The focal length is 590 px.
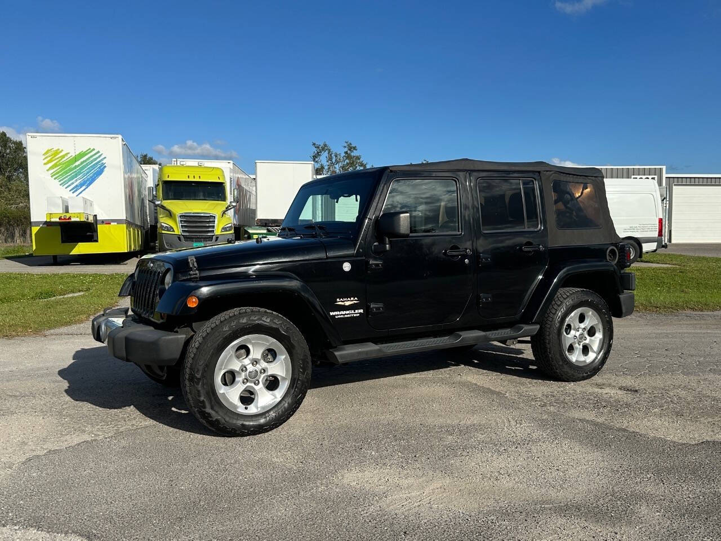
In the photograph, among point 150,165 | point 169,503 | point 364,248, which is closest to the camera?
point 169,503

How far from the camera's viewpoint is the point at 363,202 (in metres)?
4.90

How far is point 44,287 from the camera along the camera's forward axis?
13.3 m

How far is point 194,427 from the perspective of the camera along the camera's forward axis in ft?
14.4

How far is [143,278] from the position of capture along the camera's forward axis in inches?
190

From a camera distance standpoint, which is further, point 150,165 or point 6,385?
point 150,165

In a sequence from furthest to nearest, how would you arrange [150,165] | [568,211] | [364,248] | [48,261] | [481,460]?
1. [150,165]
2. [48,261]
3. [568,211]
4. [364,248]
5. [481,460]

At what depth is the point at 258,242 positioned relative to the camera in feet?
15.7

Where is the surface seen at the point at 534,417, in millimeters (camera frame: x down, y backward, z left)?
(1147, -4590, -1358)

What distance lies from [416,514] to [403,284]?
6.95 ft

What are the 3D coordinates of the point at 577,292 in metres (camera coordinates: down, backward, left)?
(0.21, -5.62, -2.07)

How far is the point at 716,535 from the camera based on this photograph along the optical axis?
2.85 meters

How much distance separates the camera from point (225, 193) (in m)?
21.2

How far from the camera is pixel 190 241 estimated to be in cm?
2031

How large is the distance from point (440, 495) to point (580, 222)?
3575mm

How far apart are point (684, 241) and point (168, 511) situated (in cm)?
4302

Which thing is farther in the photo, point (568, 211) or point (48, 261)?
point (48, 261)

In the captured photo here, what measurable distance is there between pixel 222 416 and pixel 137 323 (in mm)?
1249

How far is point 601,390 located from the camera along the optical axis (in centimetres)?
534

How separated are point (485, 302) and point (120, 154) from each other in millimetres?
18168

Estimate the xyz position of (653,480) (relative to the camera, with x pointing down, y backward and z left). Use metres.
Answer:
(1.24, -3.47, -1.72)

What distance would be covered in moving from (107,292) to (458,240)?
31.3 ft

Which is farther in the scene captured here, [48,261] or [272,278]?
[48,261]
